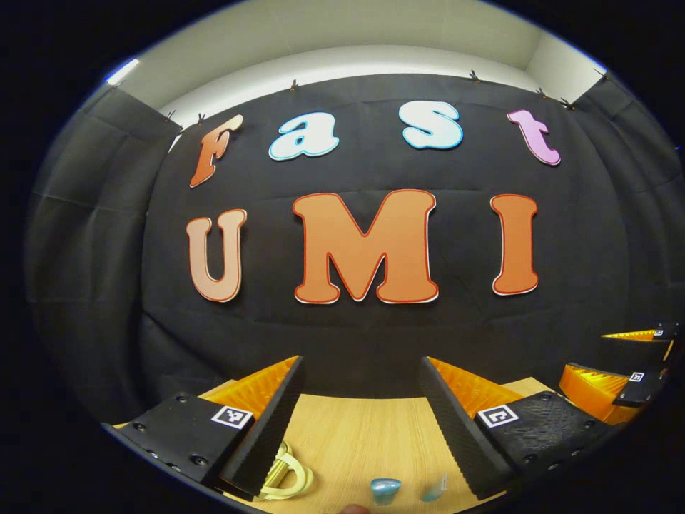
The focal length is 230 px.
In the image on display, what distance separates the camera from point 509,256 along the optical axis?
1.668ft

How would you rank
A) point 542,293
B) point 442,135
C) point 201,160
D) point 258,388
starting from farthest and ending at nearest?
point 201,160 → point 442,135 → point 542,293 → point 258,388

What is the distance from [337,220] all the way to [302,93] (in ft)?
2.173

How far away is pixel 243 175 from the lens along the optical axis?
0.688m

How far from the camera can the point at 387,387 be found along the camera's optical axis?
1.947 ft

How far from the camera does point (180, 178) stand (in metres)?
0.782

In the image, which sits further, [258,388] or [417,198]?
[417,198]

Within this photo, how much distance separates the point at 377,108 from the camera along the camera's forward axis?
61.0 centimetres

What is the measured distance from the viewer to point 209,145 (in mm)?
769

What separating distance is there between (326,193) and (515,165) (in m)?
0.607

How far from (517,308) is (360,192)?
582mm

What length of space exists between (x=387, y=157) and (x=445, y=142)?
0.667 feet

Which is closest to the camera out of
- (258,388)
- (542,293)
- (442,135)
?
(258,388)

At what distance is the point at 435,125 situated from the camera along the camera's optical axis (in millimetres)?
578

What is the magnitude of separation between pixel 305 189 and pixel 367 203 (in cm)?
18.6

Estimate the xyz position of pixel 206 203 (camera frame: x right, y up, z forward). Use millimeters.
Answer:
(-508, 227, 722)

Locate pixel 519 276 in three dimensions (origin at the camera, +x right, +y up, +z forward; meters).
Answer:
(0.484, -0.059, 0.491)

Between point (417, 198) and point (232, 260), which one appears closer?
point (417, 198)

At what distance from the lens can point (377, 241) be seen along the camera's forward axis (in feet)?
1.905

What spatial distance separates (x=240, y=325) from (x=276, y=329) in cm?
14.3

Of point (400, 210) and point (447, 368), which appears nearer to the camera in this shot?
point (447, 368)

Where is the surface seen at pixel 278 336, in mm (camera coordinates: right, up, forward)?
(-201, -275, 647)

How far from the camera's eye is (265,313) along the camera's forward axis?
0.649 meters
